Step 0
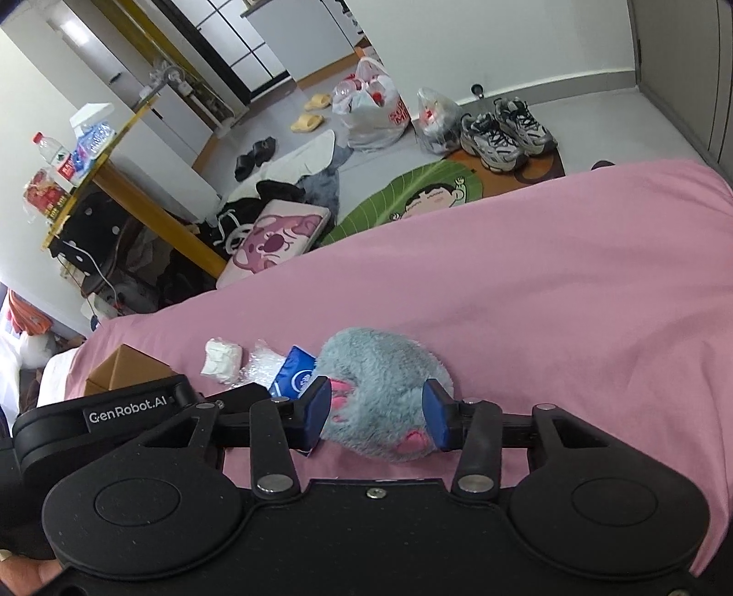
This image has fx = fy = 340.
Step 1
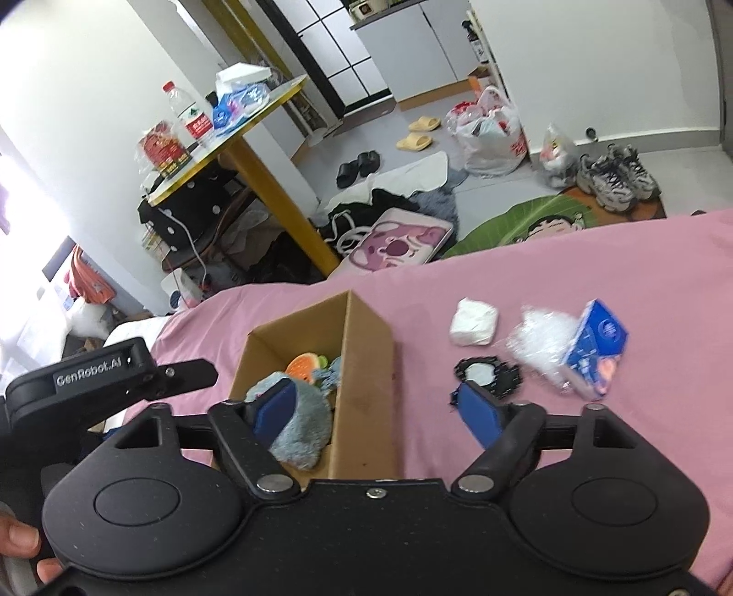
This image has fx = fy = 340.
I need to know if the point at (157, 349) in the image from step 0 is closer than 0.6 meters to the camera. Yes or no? yes
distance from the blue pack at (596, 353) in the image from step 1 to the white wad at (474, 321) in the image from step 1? roughly 0.125 meters
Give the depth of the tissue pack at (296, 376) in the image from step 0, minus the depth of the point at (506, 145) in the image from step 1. -0.864 meters
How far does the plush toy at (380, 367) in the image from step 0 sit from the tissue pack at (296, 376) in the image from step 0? roughly 0.091 meters
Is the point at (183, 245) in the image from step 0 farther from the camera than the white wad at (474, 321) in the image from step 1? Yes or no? yes
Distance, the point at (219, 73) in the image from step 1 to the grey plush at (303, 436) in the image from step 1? roughly 0.782 meters
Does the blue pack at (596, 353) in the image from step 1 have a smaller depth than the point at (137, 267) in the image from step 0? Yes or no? yes
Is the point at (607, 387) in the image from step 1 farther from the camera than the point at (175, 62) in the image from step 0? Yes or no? no
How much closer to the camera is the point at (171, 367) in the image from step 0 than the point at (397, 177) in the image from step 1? 1.190 meters
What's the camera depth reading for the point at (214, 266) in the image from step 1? roughly 1.282 meters
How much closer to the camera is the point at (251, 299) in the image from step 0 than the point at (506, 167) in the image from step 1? 0.825 meters
